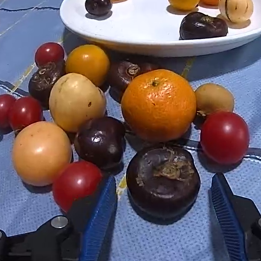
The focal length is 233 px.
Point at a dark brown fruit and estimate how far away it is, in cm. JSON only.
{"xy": [163, 181], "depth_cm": 11.6}
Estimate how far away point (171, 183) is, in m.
0.115
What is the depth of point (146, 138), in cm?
14.2
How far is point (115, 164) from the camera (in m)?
0.134
